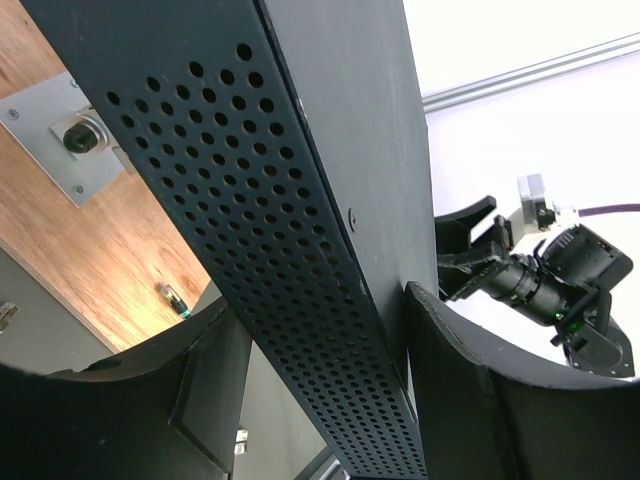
Operator: Does the spot at pixel <193, 244> sit beyond the 30 cm mark from the camera? Return JSON.
Robot: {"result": false}
Operator: Quick one: the spot at pixel <325, 416> nearer the lens than the spot at pixel <222, 351>? Return JSON.
Robot: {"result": false}
Operator: Report the depth value at the spot at pixel <310, 354>. Use cm. Return JSON.
Robot: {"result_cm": 12.6}
Operator: The spot at pixel <237, 351> is how far from the camera? Use cm. Return JSON.
Robot: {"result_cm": 11.8}
Operator: Looking at this photo, what's the depth of the spot at pixel <330, 227>? Use cm. Return JSON.
Robot: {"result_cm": 9.1}
